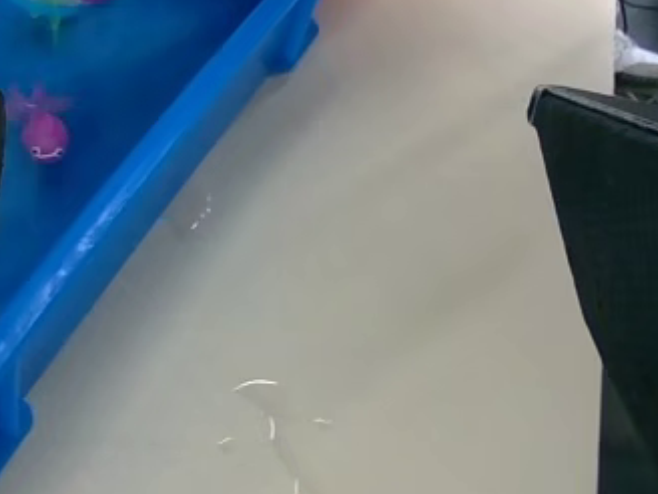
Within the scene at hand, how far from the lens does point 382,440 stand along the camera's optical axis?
25.8 centimetres

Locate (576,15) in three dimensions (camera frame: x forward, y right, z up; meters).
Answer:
(0.439, 0.136, 0.128)

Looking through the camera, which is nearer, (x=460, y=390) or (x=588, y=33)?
(x=460, y=390)

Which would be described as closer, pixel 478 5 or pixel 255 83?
pixel 255 83

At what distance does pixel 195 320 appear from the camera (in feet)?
0.864

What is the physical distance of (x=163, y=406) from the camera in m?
0.243

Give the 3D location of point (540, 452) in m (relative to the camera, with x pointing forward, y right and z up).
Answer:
(0.272, 0.067, -0.065)

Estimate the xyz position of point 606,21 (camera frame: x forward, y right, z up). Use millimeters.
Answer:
(443, 153, 125)

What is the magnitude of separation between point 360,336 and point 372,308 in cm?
1.3

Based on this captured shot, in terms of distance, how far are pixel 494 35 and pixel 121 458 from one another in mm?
286

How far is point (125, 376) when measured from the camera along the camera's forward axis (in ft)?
0.802

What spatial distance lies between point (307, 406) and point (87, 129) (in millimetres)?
125

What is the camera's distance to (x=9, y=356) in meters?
0.174

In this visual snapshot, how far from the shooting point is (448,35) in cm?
39.9

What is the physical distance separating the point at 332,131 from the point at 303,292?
0.277 ft

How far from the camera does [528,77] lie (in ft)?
1.297

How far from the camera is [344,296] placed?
28.8 centimetres

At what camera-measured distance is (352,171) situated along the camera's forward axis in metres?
0.325

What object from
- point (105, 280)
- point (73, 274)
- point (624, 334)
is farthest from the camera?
point (105, 280)

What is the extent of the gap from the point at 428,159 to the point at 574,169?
249mm

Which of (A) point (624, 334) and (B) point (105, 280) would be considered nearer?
(A) point (624, 334)

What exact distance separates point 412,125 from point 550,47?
112 mm

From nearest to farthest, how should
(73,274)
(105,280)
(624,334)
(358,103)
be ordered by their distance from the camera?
1. (624,334)
2. (73,274)
3. (105,280)
4. (358,103)
